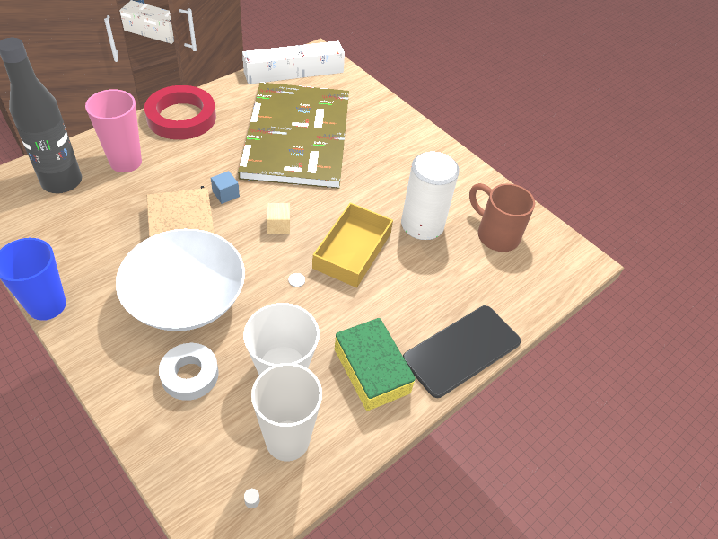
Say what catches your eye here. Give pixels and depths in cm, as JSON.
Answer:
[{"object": "cup", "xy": [39, 287], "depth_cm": 78.0}, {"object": "block", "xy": [278, 218], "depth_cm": 93.3}, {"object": "phone", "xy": [461, 350], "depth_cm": 84.8}, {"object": "sponge", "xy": [373, 364], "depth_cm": 79.1}]

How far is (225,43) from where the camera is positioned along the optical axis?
2.12 metres

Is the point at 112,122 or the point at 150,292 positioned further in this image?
the point at 112,122

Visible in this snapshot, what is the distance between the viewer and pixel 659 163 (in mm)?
2387

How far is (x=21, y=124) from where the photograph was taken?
2.872ft

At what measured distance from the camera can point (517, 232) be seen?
0.94m

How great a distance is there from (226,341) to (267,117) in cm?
43.5

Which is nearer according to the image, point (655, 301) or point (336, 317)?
point (336, 317)

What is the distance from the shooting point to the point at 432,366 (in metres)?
0.83

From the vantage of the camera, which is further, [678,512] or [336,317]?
[678,512]

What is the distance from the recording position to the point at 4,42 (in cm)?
81.4

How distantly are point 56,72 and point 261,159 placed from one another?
1.16 metres

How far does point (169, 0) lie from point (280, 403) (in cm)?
139.7

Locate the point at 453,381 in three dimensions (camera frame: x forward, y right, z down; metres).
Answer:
(0.818, 0.119, 0.140)

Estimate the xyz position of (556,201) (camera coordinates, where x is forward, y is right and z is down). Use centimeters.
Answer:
(221.7, 67.3, -23.1)

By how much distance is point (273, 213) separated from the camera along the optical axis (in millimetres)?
939

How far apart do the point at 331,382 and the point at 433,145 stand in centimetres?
48.7

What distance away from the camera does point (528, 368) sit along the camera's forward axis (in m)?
1.79
